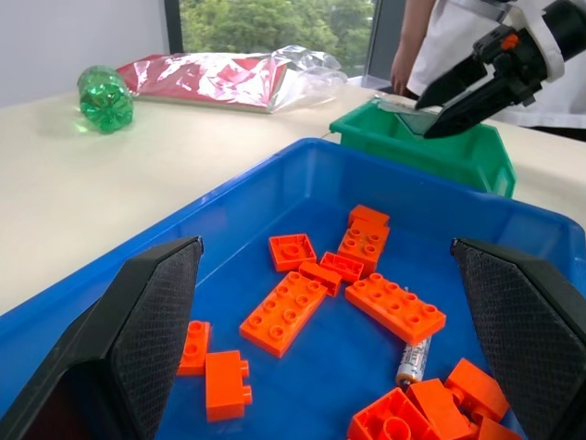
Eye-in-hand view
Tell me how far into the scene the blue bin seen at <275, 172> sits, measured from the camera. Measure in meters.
0.295 m
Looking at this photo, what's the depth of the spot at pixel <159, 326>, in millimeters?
71 mm
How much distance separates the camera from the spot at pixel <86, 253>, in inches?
10.6 in
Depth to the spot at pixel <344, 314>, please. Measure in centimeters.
23.8 cm
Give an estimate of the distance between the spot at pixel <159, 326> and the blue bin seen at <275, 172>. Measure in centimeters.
23.2 cm
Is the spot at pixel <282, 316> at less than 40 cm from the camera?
yes
